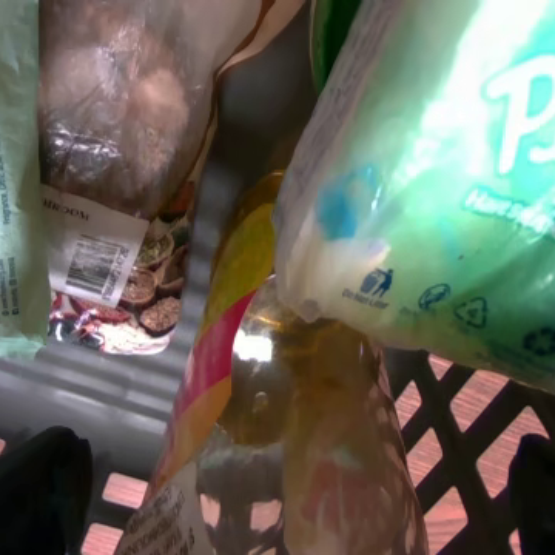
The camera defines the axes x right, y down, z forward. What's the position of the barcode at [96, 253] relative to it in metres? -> (-0.060, -0.008, 0.151)
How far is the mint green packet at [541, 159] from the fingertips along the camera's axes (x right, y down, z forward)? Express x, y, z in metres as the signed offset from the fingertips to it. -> (0.028, -0.047, -0.041)
